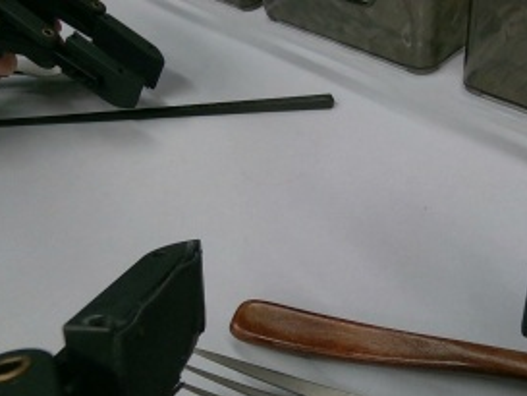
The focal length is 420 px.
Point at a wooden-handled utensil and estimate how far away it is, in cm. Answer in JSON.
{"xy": [367, 342], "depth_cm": 13.7}
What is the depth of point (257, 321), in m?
0.148
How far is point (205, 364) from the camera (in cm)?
14.9
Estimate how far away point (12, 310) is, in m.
0.181
